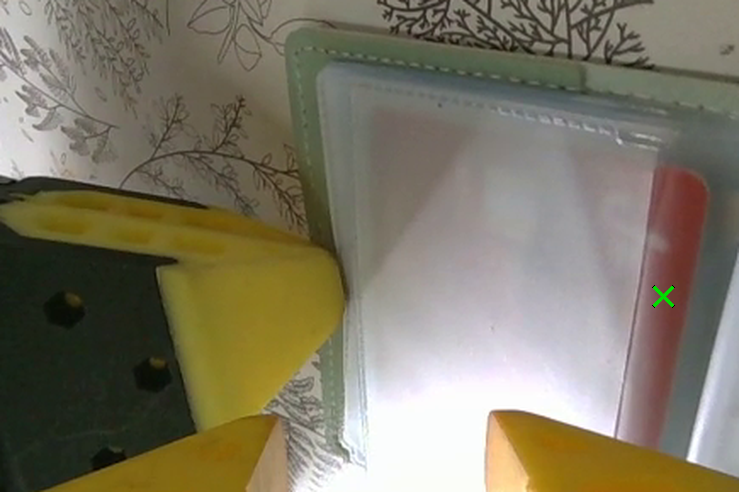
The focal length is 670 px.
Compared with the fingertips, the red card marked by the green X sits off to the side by 1.5 inches to the right.
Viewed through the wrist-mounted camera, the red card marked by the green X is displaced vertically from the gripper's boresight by 0.9 inches up.
